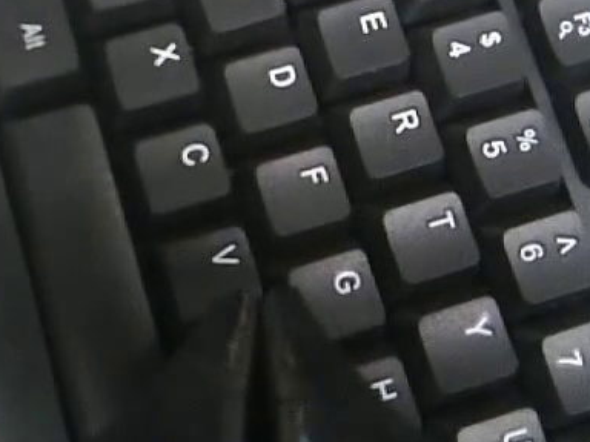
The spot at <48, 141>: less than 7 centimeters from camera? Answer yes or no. no
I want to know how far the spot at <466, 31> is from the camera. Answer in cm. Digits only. 13.8
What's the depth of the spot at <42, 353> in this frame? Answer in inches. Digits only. 5.0
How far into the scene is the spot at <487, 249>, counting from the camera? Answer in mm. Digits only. 137
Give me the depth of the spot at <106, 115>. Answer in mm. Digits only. 131
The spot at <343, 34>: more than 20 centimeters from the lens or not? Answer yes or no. no
